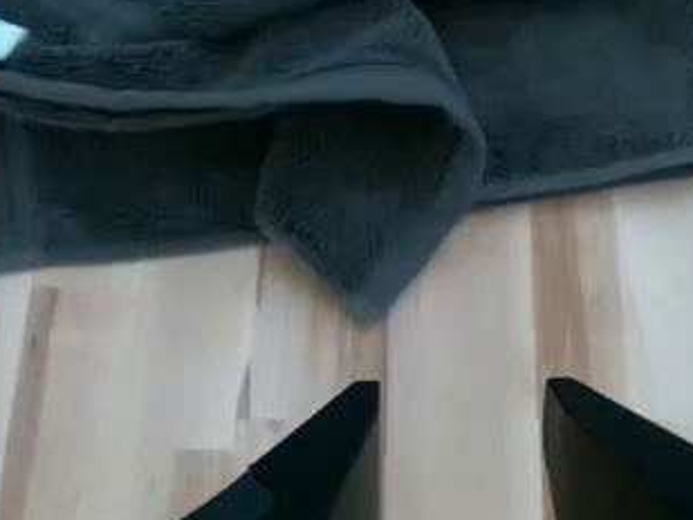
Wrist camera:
[request] If I'm looking through this camera, how far away is point (122, 68)? Answer in cm.
[reply] 31.2
[request] How far back from the lens is point (88, 411)? Answer in cm.
[reply] 30.0
[request] is the camera less than 20 centimeters away from point (584, 375)
Return a boolean.
[reply] false
[request] Tell me how far into the scene point (662, 97) sits, measured from the camera. Answer in cm.
[reply] 37.1
[request] Between point (633, 19) and point (95, 357), which is further from where the shot was taken?
[reply] point (633, 19)
[request] distance camera point (505, 400)
Answer in cm.
[reply] 31.7
